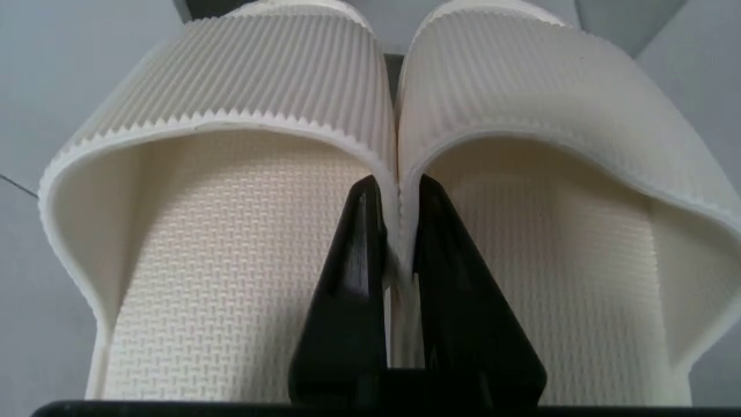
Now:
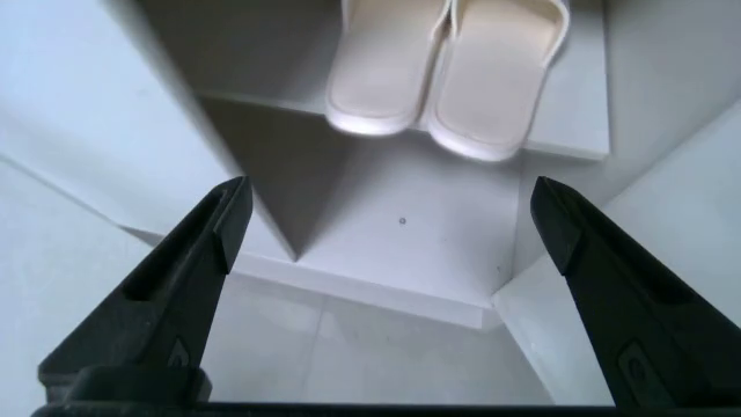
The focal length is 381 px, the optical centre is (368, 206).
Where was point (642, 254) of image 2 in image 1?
on the gripper
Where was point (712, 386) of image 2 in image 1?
on the gripper
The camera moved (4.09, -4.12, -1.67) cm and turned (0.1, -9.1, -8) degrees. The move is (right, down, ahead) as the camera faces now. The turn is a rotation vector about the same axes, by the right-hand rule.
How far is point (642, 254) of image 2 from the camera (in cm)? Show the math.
In image 1: it moves with the camera, so can't triangulate
Estimated depth ≈ 8.9 cm
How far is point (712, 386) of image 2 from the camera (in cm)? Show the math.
In image 1: it moves with the camera, so can't triangulate
Estimated depth ≈ 6.4 cm
